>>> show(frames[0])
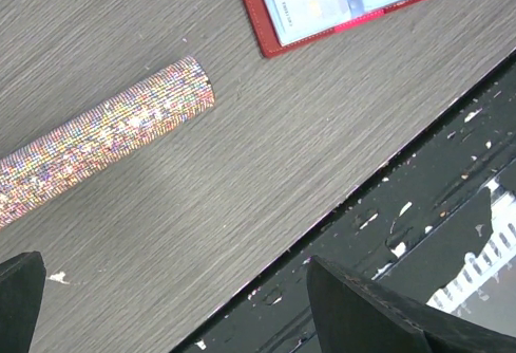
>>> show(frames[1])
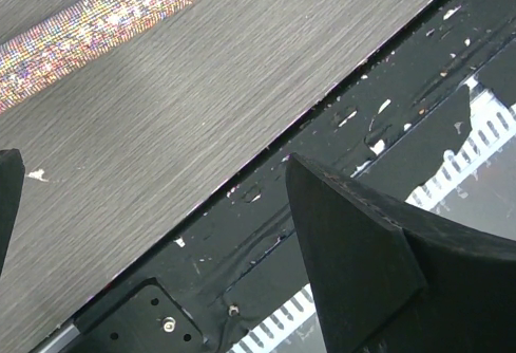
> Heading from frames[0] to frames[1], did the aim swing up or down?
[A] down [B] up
[A]
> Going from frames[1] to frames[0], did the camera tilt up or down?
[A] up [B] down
[A]
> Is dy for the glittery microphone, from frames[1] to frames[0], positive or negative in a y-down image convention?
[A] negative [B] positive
[B]
